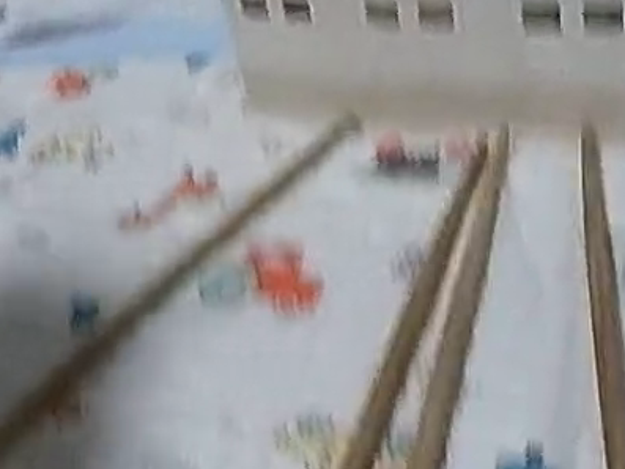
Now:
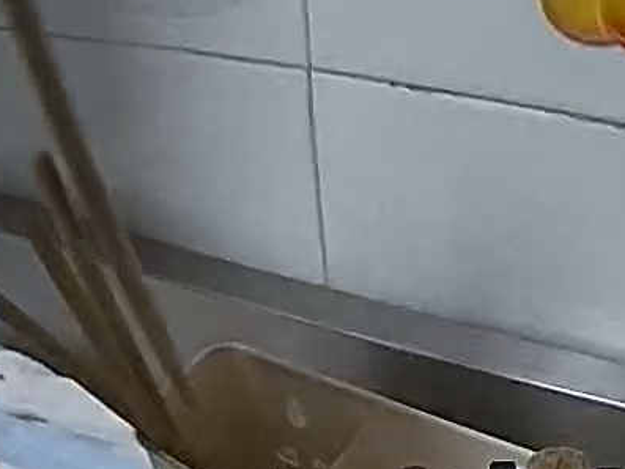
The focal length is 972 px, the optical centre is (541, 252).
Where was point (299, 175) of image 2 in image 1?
out of view
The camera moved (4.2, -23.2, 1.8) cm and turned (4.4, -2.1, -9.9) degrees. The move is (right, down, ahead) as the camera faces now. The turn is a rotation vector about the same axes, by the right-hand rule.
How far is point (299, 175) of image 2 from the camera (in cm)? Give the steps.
Same point in image 1: out of view, so can't triangulate
Estimated depth ≈ 42.1 cm
